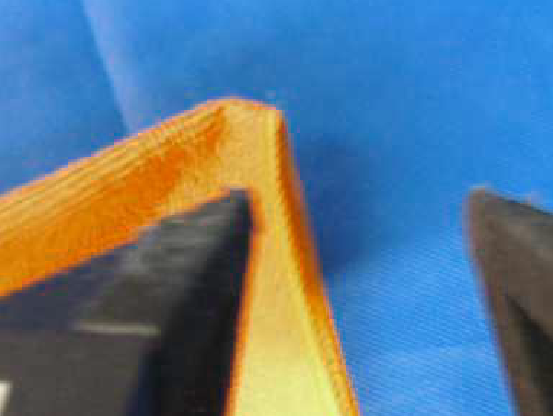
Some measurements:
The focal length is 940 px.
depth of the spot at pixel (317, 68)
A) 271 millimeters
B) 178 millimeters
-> A
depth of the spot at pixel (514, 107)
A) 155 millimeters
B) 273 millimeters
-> B
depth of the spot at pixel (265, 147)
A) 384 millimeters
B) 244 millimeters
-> B
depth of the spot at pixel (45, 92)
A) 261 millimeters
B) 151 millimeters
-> A
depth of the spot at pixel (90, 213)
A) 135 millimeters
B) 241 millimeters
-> B
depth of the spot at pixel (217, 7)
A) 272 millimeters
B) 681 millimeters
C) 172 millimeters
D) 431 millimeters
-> A
